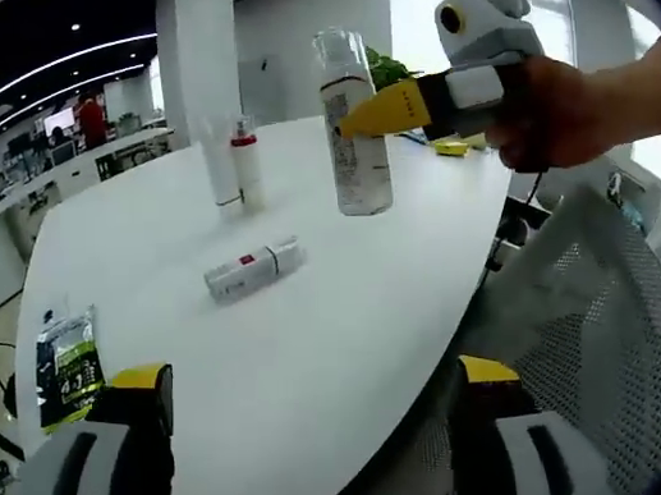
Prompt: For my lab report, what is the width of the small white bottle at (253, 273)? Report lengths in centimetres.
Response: 4.1 cm or so.

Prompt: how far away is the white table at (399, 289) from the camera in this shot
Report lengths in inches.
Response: I'd say 11.2 in.

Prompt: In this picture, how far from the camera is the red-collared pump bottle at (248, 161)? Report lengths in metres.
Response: I'd say 0.401 m.

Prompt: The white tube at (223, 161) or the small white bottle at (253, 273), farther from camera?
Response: I think the white tube.

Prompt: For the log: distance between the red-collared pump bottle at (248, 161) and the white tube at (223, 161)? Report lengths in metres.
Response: Straight line: 0.041 m.

